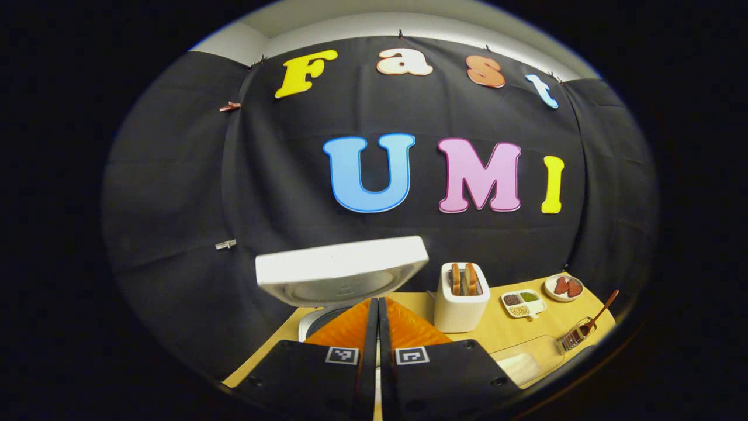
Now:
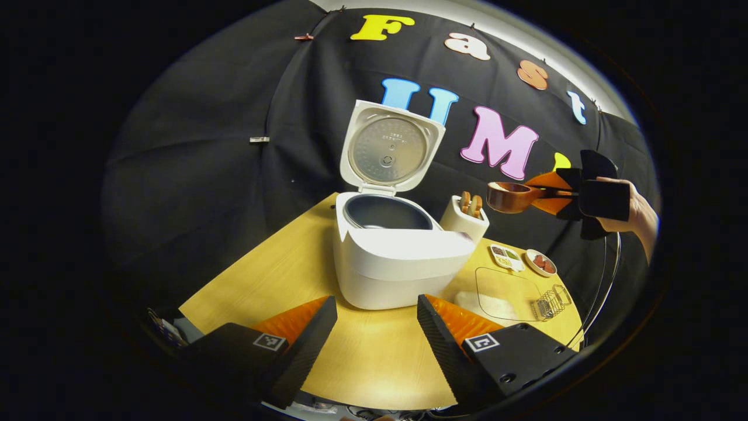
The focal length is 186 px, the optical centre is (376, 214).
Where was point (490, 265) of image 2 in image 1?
[504, 322]
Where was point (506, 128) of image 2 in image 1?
[482, 154]
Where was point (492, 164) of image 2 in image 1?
[479, 205]
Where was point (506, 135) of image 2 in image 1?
[485, 164]
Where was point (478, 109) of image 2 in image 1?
[442, 144]
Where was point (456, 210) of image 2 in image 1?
[445, 294]
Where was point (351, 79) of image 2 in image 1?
[291, 153]
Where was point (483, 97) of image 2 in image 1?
[443, 125]
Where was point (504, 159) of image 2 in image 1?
[492, 194]
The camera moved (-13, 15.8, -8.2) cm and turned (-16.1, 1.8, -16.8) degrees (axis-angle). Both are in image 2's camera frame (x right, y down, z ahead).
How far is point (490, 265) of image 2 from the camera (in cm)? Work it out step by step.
Match in image 1: (504, 322)
Lens distortion: too large to triangulate
Depth by eye ≈ 56.0 cm
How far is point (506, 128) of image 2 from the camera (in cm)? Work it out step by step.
Match in image 1: (482, 154)
Lens distortion: too large to triangulate
Depth by eye ≈ 59.8 cm
